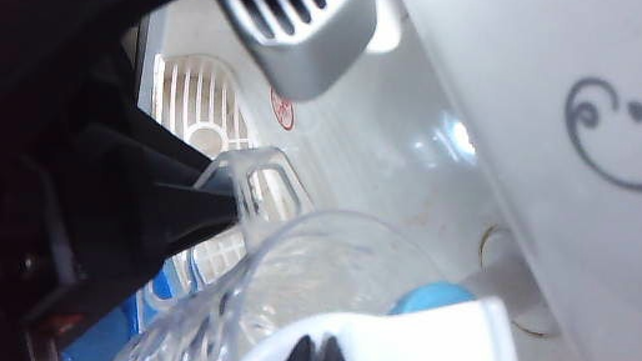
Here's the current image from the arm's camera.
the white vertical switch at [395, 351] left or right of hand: right
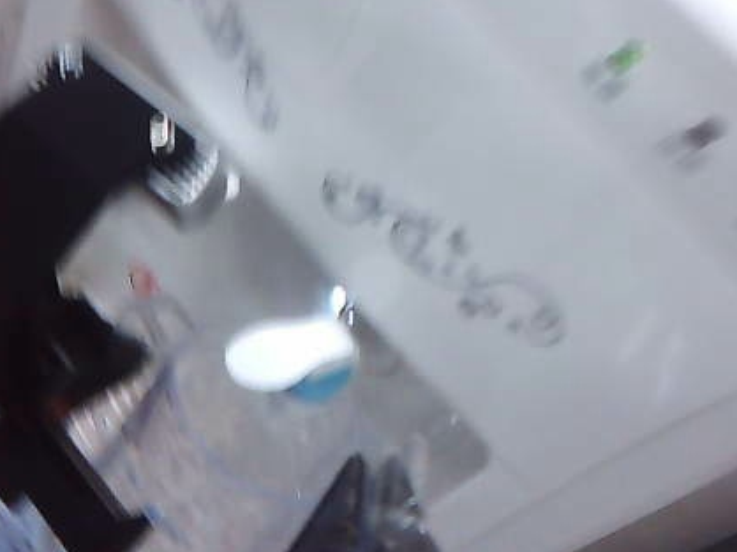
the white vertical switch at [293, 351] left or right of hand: left
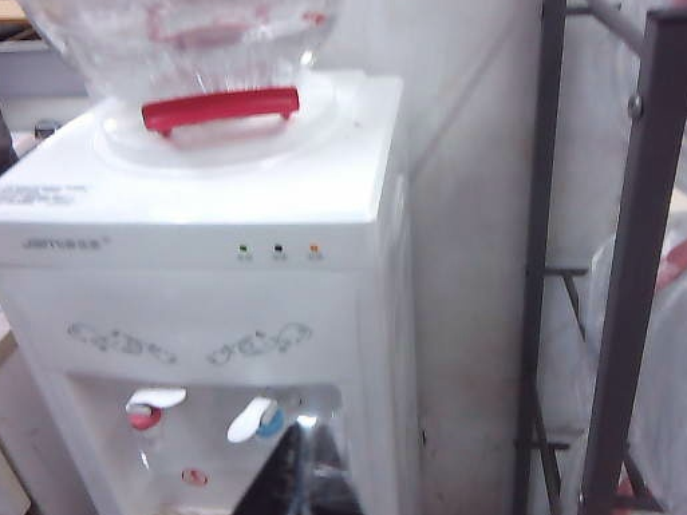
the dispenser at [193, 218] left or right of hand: left
